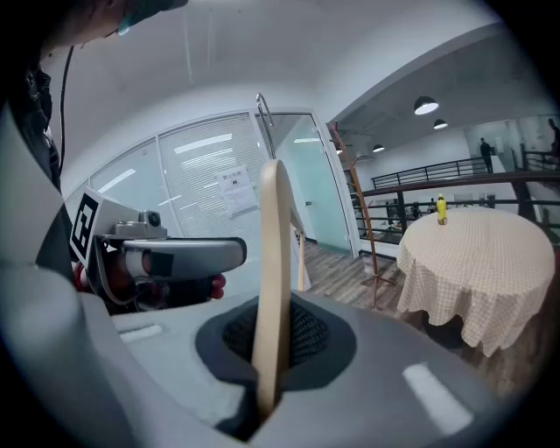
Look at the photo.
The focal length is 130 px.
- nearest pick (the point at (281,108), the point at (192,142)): the point at (192,142)
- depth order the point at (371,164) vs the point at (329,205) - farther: the point at (371,164)
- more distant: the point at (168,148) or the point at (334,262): the point at (334,262)
